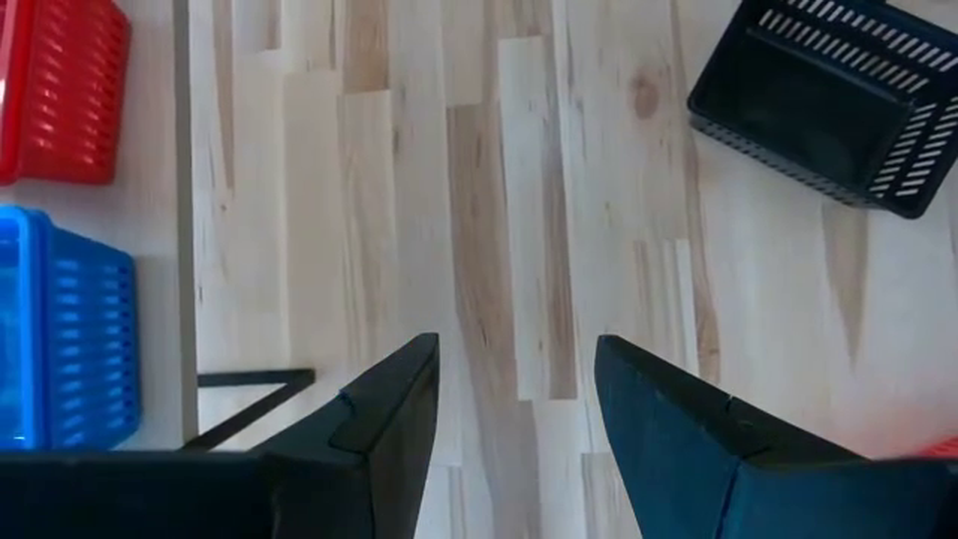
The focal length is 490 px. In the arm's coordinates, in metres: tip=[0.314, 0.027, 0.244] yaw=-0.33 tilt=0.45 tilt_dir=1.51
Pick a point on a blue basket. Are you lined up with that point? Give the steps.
Blue basket: pixel (68, 286)
Spot straight below the gripper: (541, 327)
Gap right in the picture ~ -0.191 m
Gap up in the picture ~ 0.022 m
Picture right, in the arm's axes = (cos(yaw), sin(yaw)) = (cos(-0.33), sin(-0.33)) = (0.946, -0.324)
Picture up, in the arm's axes = (-sin(yaw), cos(yaw)) = (0.324, 0.946)
Move = gap right * picture right + gap up * picture up = -0.191 * (0.946, -0.324) + 0.022 * (0.324, 0.946) = (-0.174, 0.083) m
New position = tip + move = (0.314, 0.027) + (-0.174, 0.083) = (0.140, 0.110) m
Length of the move = sqrt((-0.174)**2 + 0.083**2) = 0.193 m
Lined up (within 0.02 m)? 0.193 >= 0.02, so no
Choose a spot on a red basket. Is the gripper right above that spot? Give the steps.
Red basket: pixel (65, 39)
Spot straight below the gripper: (541, 327)
Gap right in the picture ~ -0.201 m
Gap up in the picture ~ 0.130 m
Picture right, in the arm's axes = (cos(yaw), sin(yaw)) = (cos(-0.33), sin(-0.33)) = (0.946, -0.324)
Picture up, in the arm's axes = (-sin(yaw), cos(yaw)) = (0.324, 0.946)
Move = gap right * picture right + gap up * picture up = -0.201 * (0.946, -0.324) + 0.130 * (0.324, 0.946) = (-0.148, 0.188) m
New position = tip + move = (0.314, 0.027) + (-0.148, 0.188) = (0.166, 0.215) m
Length of the move = sqrt((-0.148)**2 + 0.188**2) = 0.239 m
Lined up (within 0.02 m)? 0.239 >= 0.02, so no
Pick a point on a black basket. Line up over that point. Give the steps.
Black basket: pixel (827, 90)
Spot straight below the gripper: (541, 327)
Gap right in the picture ~ 0.210 m
Gap up in the picture ~ 0.173 m
Picture right, in the arm's axes = (cos(yaw), sin(yaw)) = (cos(-0.33), sin(-0.33)) = (0.946, -0.324)
Picture up, in the arm's axes = (-sin(yaw), cos(yaw)) = (0.324, 0.946)
Move = gap right * picture right + gap up * picture up = 0.210 * (0.946, -0.324) + 0.173 * (0.324, 0.946) = (0.255, 0.096) m
New position = tip + move = (0.314, 0.027) + (0.255, 0.096) = (0.569, 0.123) m
Length of the move = sqrt(0.255**2 + 0.096**2) = 0.272 m
Lined up already (within 0.02 m)? 0.272 >= 0.02, so no
